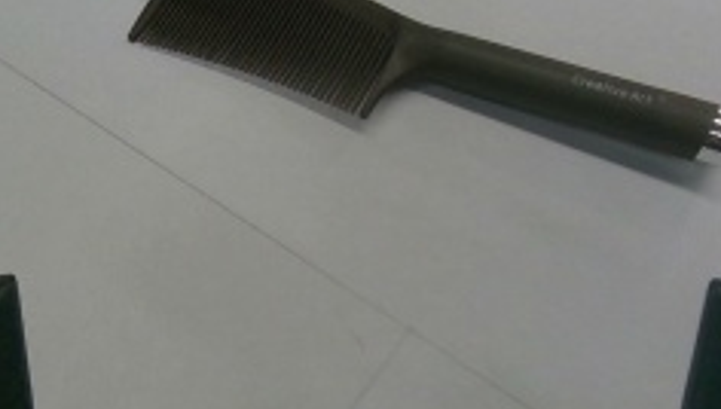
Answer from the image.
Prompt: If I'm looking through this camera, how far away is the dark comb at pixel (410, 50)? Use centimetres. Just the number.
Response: 24.5

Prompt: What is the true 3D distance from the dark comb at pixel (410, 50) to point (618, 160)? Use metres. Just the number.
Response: 0.081

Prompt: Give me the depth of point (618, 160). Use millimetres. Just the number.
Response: 236

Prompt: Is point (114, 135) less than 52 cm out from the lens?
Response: yes

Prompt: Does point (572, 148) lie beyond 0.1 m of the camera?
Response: yes

